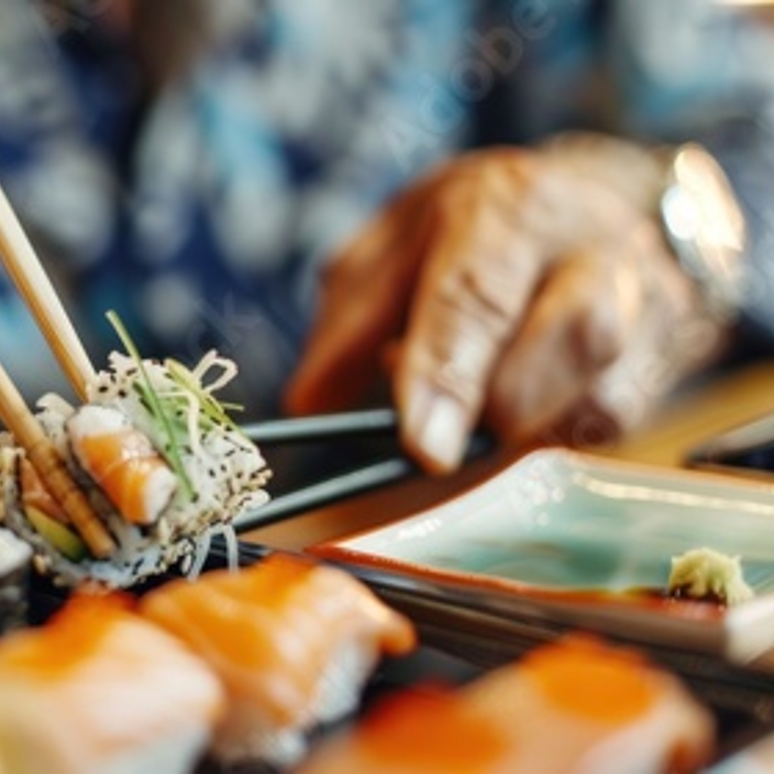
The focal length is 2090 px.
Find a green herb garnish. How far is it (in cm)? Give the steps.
Pixel: (153, 404)
Endpoints: (111, 310), (192, 490)
Apparent size = √((192 − 111)² + (490 − 310)²) = 197 px
True size ≈ 3.8 cm
Distance = focal length × true size ÷ apparent size = 2090 × 3.8 ÷ 197 = 40.3 cm
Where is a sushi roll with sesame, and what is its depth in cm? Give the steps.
Pixel: (134, 471)
Endpoints: (6, 526), (236, 427)
Apparent size = √((236 − 6)² + (526 − 427)²) = 250 px
True size ≈ 4.8 cm
Distance = focal length × true size ÷ apparent size = 2090 × 4.8 ÷ 250 = 40.1 cm
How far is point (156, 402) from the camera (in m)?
0.41
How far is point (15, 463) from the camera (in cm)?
41.2
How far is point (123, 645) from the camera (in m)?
0.34
